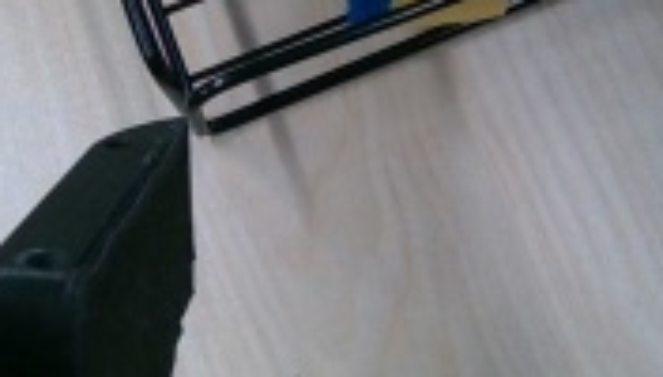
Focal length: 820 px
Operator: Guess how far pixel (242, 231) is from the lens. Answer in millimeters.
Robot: Pixel (242, 231) sits 202mm from the camera.
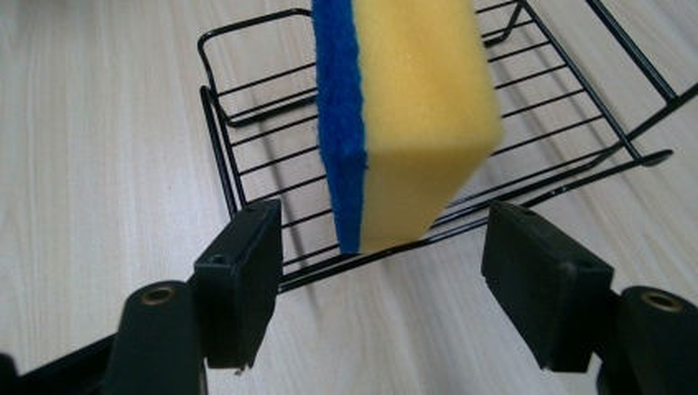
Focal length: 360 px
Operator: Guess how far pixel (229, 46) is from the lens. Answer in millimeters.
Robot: Pixel (229, 46) sits 261mm from the camera.
